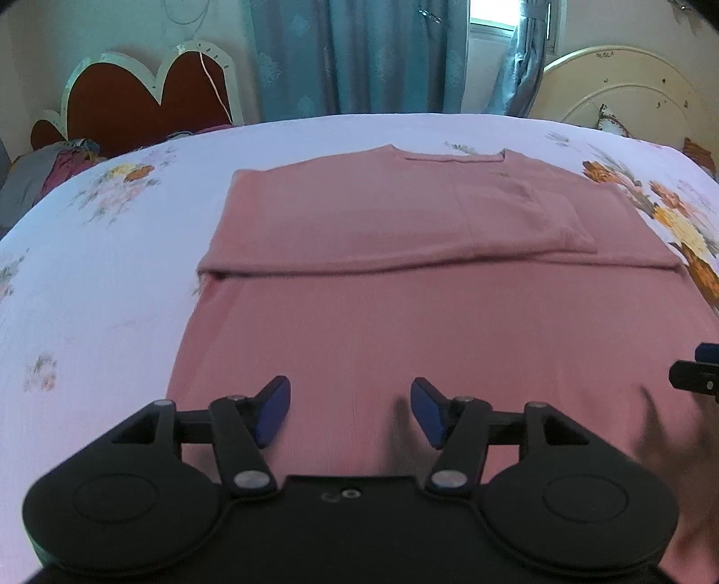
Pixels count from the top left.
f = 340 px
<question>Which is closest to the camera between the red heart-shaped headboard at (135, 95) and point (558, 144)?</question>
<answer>point (558, 144)</answer>
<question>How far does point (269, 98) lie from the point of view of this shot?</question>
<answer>roughly 113.8 cm</answer>
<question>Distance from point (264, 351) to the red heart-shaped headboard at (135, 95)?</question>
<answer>roughly 159.5 cm</answer>
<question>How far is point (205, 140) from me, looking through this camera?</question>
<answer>roughly 51.4 cm</answer>
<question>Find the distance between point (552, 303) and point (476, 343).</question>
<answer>roughly 8.7 cm</answer>
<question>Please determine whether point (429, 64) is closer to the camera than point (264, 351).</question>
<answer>no</answer>
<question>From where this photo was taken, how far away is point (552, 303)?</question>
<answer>roughly 24.3 cm</answer>
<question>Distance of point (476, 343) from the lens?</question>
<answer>roughly 22.2 cm</answer>
